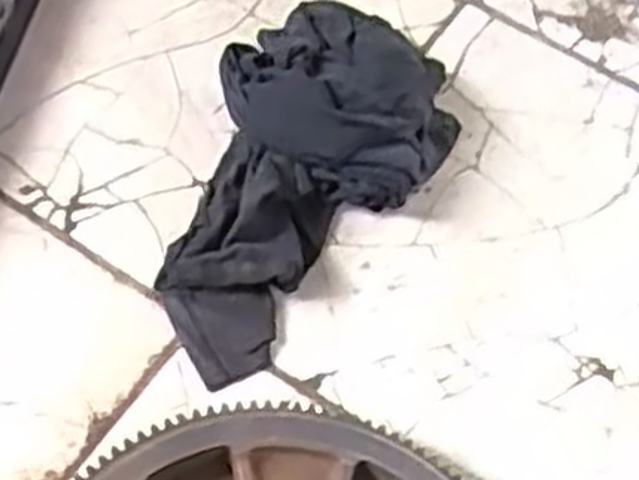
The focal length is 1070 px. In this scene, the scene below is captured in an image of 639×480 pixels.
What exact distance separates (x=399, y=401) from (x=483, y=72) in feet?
1.036

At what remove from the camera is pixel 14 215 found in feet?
2.531

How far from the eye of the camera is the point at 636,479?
71.5 cm

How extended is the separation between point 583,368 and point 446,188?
174mm

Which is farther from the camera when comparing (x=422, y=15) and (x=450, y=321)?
(x=422, y=15)

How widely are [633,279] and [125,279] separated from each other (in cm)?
37.6

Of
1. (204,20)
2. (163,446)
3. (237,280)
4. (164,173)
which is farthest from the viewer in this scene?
(204,20)

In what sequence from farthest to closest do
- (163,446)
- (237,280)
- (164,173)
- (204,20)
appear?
1. (204,20)
2. (164,173)
3. (237,280)
4. (163,446)

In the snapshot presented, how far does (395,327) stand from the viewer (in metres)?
0.760

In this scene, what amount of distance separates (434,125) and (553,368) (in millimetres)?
211

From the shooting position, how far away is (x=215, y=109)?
84.6cm

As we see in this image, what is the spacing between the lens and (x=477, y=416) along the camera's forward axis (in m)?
0.729

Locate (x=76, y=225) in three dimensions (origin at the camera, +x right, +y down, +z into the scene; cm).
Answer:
(-17.8, -1.0, 77.4)

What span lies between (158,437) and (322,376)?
0.134 metres

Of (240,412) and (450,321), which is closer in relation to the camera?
(240,412)

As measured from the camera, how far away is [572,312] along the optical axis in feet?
2.561

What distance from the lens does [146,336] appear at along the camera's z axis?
2.408ft

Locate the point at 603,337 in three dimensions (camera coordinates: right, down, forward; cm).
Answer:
(20.4, 7.0, 77.2)

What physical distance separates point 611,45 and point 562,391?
34.0 centimetres

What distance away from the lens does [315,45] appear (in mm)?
848

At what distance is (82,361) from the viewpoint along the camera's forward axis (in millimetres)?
714

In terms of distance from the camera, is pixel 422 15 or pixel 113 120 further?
pixel 422 15

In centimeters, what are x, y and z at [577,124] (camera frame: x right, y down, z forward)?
(21.0, -9.4, 88.6)
